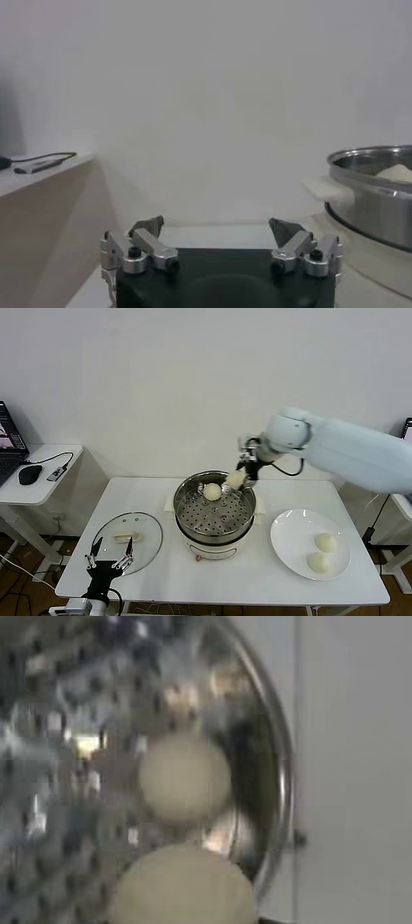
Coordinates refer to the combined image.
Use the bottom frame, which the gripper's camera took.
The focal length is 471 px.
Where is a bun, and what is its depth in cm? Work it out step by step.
Position in the image: (185, 777)
Edge pixels: (171, 735), (197, 821)
Span in the image = √((197 - 171)² + (821 - 735)²) = 90 px
True span ≈ 7.2 cm
Distance from the camera = focal length × true span / span in the image = 471 × 7.2 / 90 = 37.7 cm
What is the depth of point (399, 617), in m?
0.526
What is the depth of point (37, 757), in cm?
35.6
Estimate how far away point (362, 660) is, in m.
0.569
